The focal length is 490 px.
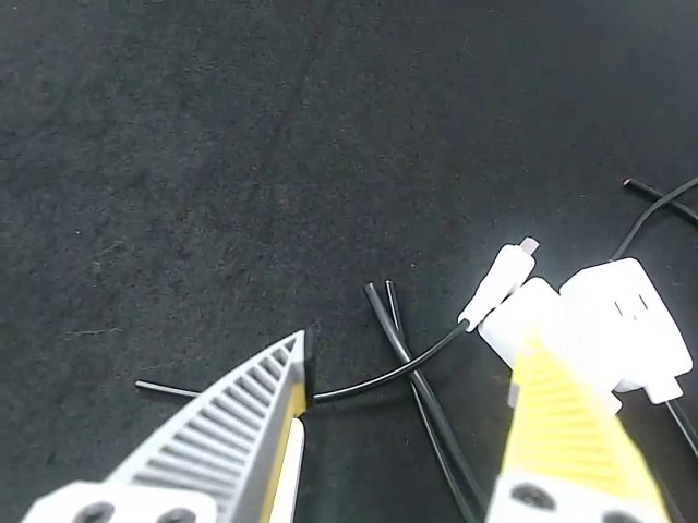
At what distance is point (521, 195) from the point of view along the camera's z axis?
0.244 metres

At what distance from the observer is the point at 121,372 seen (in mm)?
182

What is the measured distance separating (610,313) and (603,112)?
0.140 meters

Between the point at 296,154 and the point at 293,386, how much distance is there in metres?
0.153

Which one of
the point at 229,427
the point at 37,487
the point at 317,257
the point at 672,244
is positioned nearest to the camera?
the point at 229,427

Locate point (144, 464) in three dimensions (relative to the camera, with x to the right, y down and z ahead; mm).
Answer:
(-31, 33, 79)

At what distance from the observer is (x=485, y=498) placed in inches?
6.86

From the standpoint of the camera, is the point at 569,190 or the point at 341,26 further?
the point at 341,26

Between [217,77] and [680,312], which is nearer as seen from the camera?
[680,312]

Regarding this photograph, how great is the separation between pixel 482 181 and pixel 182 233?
14.5 centimetres

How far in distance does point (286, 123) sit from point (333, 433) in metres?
0.150

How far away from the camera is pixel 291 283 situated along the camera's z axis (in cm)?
20.7

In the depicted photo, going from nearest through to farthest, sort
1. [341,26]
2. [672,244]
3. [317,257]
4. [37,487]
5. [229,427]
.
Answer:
[229,427] → [37,487] → [317,257] → [672,244] → [341,26]

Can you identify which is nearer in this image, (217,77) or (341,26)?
(217,77)

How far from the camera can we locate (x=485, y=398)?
193mm

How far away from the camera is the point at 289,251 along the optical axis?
214 millimetres

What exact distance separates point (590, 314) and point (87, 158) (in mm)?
225

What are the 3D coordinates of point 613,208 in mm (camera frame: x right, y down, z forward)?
(137, -23, 247)

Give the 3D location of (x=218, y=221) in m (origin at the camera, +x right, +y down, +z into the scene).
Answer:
(-0.052, -0.015, 0.218)

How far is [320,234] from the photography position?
0.722ft

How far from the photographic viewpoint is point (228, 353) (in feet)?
0.623

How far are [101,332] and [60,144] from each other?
0.097m

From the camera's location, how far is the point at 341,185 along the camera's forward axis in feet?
0.770
